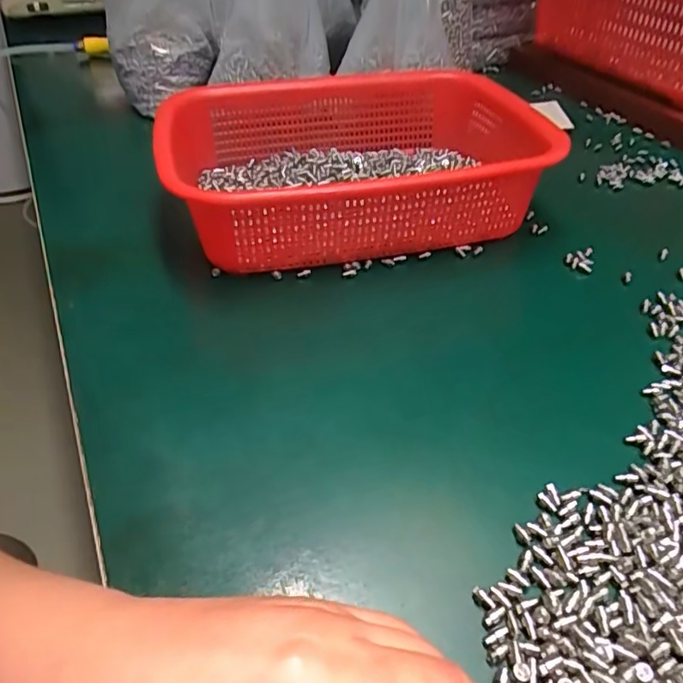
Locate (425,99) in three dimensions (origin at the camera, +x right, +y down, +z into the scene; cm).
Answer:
(7.8, -22.5, 51.2)

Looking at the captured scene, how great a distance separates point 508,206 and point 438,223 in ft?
0.183

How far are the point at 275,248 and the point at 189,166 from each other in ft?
0.532

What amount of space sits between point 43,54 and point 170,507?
2.905ft

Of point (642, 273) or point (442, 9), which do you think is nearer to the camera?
point (642, 273)

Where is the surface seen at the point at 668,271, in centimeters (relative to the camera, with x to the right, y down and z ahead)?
(23.3, -5.0, 39.2)

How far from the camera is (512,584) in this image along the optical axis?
22.5 cm

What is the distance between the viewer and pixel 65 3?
1.065 metres

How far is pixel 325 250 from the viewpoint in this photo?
38.5 cm

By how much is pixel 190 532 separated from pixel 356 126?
0.400m

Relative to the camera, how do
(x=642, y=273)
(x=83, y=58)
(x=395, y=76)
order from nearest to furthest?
(x=642, y=273)
(x=395, y=76)
(x=83, y=58)

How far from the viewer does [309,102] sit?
1.600ft

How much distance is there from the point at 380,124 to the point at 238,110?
133mm

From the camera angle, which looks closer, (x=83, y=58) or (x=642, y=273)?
(x=642, y=273)

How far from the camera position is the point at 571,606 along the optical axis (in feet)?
0.703

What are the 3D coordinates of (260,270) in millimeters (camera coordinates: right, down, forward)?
(-57, -50, 389)

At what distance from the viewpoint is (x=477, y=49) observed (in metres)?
0.705

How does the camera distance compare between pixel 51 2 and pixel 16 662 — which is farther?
pixel 51 2

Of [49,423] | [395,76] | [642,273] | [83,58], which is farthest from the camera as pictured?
[49,423]

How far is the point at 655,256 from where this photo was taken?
15.84 inches

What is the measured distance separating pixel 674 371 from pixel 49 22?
1168 mm

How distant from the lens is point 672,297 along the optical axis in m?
0.365

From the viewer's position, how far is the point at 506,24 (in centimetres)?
71.1
